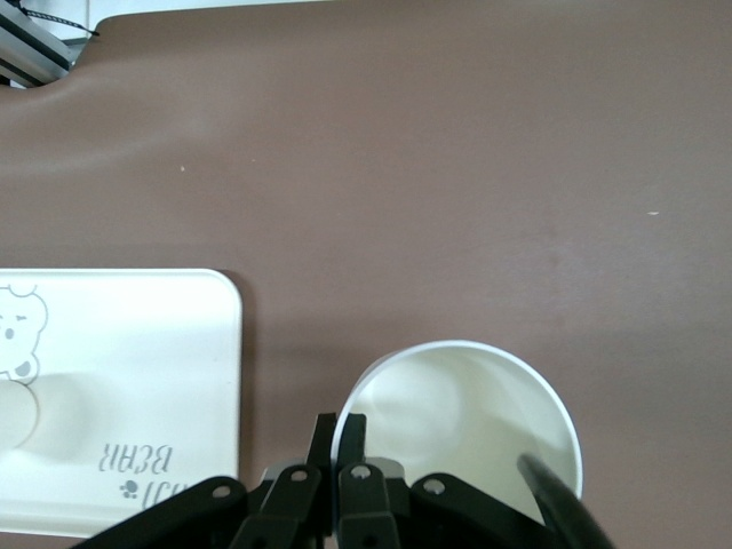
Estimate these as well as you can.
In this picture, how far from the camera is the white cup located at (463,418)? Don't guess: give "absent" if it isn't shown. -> Approx. 0.193m
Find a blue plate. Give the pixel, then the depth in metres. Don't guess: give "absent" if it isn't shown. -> absent
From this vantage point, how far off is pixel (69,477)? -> Approx. 0.374m
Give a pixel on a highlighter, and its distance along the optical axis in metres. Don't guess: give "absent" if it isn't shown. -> absent
